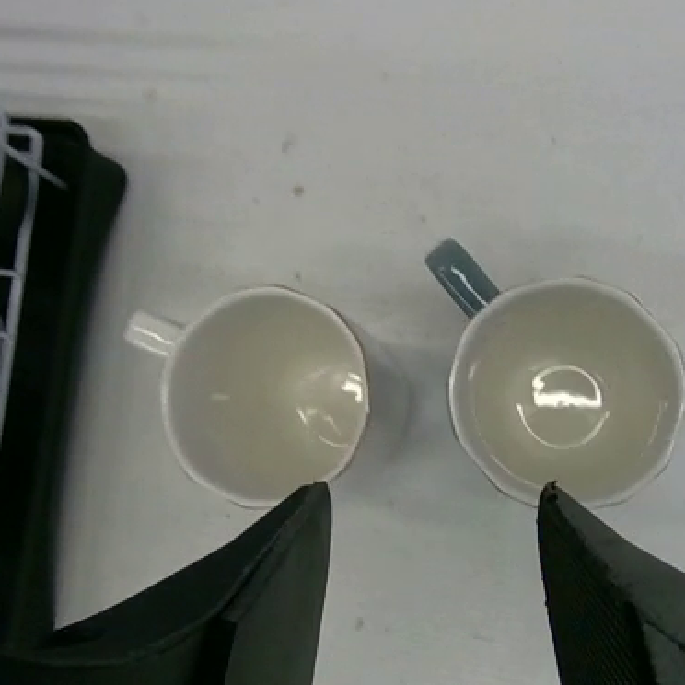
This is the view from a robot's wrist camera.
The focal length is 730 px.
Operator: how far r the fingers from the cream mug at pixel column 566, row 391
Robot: 22.0 centimeters
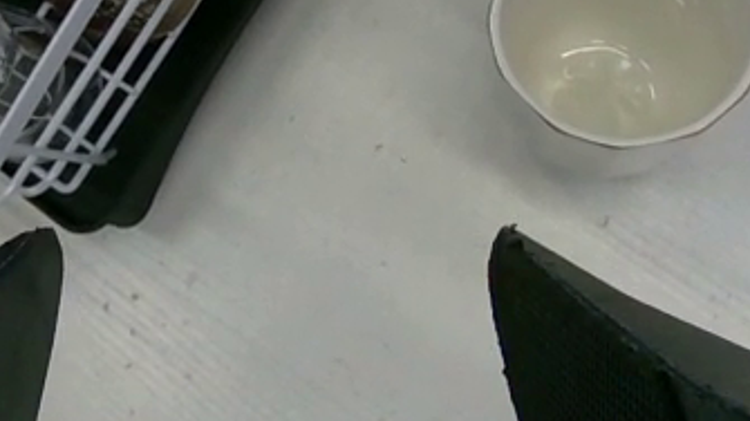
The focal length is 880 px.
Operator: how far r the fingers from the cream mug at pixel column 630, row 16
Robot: 23.2 centimeters
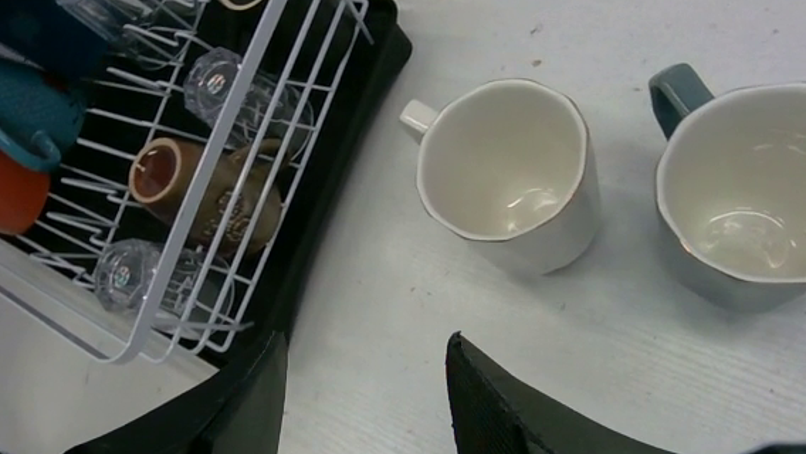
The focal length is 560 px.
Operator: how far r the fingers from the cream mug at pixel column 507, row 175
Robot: 22.0 centimeters
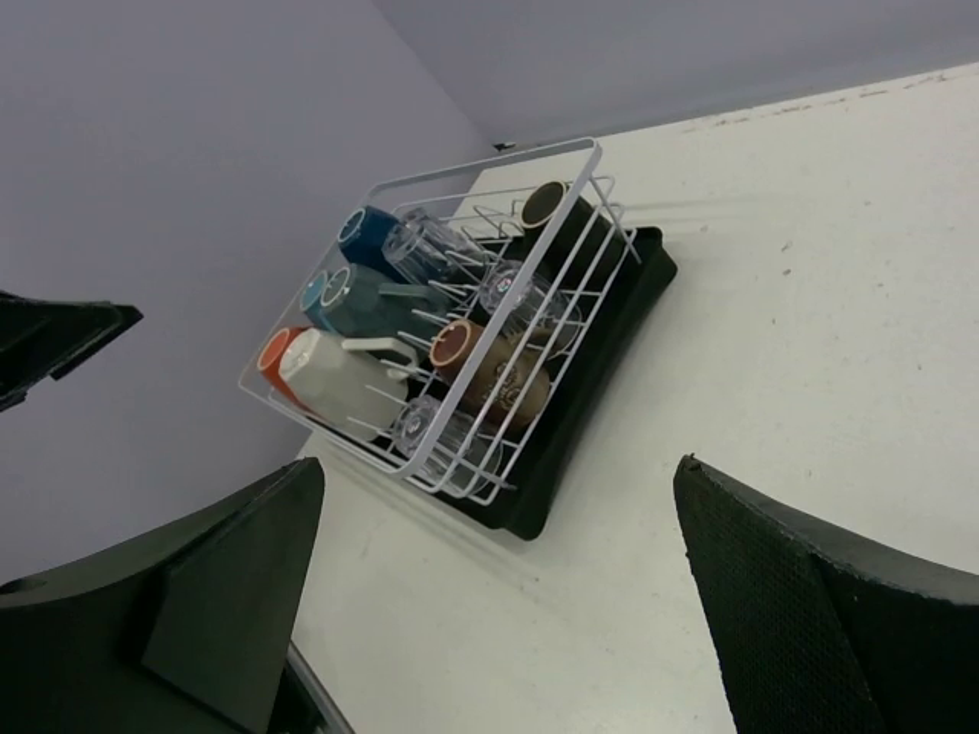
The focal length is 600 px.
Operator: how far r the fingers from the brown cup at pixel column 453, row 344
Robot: 30.1 centimeters
